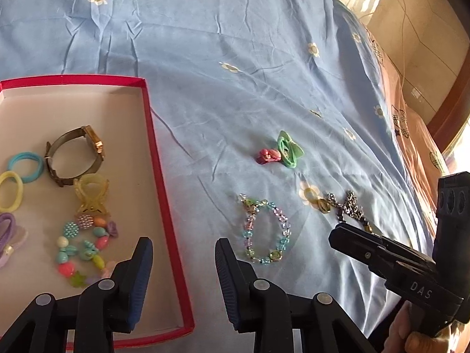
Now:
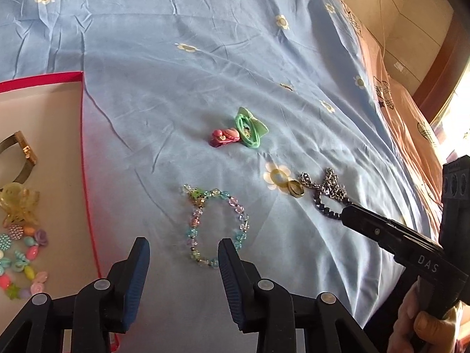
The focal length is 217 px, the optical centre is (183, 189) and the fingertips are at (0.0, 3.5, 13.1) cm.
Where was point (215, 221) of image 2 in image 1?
[264, 227]
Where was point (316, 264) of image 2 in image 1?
[340, 269]
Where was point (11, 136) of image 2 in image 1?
[77, 128]
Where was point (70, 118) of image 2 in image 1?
[133, 121]
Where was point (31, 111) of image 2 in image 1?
[90, 108]
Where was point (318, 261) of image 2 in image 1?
[341, 266]
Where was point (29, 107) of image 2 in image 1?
[88, 103]
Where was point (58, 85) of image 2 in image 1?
[118, 88]
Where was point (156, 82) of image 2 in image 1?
[207, 98]
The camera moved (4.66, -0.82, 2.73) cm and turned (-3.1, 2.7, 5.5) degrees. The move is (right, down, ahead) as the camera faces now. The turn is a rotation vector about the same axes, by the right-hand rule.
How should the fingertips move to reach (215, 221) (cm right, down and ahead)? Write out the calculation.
In image 1: (264, 227)
Lens distortion: too large to triangulate
Estimated depth ≈ 17.9 cm
Right of the camera = (x - centre x) * depth / focal length = (215 - 183) * 17.9 / 217 = 2.6 cm
Down from the camera = (y - centre y) * depth / focal length = (221 - 189) * 17.9 / 217 = 2.6 cm
Offset = (right, down, depth) - fingertips = (2.6, 2.6, 17.9) - (0.0, 3.5, 13.1) = (2.6, -0.9, 4.8) cm
Between the fingers? no
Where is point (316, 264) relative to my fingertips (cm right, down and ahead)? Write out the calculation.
In image 1: (340, 269)
Lens distortion: too large to triangulate
Estimated depth ≈ 16.2 cm
Right of the camera ≈ 12.2 cm
Down from the camera ≈ 6.9 cm
Offset = (right, down, depth) - fingertips = (12.2, 6.9, 16.2) - (0.0, 3.5, 13.1) = (12.2, 3.4, 3.1) cm
Between the fingers? no
